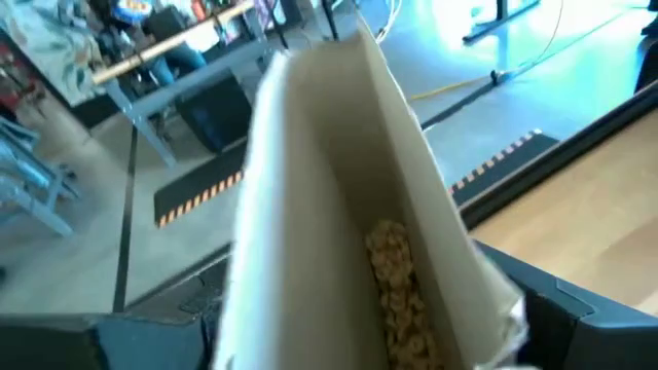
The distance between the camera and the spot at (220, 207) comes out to 2.18 m.
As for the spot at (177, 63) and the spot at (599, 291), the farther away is the spot at (177, 63).
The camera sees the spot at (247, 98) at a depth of 2.64 m.
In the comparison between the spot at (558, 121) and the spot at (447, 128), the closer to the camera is the spot at (558, 121).
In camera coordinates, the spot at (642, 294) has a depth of 0.28 m.
